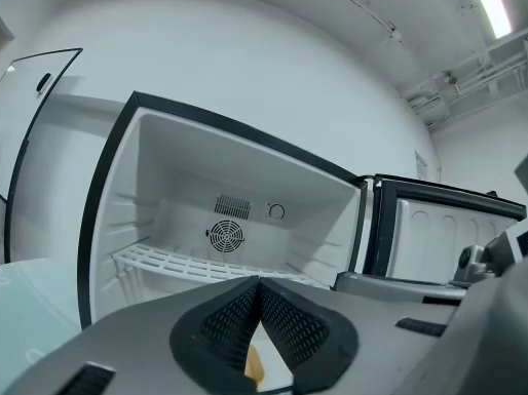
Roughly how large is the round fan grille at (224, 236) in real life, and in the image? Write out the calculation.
Real span ≈ 8.4 cm
Edges: (211, 244), (241, 228)
Span in pixels = √((241 - 211)² + (244 - 228)²) = 34 px
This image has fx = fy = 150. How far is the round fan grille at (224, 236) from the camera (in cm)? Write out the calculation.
Depth = focal length · real span / span in pixels = 150 · 8.4 / 34 = 37.1 cm
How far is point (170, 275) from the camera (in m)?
0.179
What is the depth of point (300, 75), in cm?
71.4
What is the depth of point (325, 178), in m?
0.238
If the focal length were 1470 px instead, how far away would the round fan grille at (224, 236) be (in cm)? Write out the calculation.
Depth = focal length · real span / span in pixels = 1470 · 8.4 / 34 = 363.2 cm
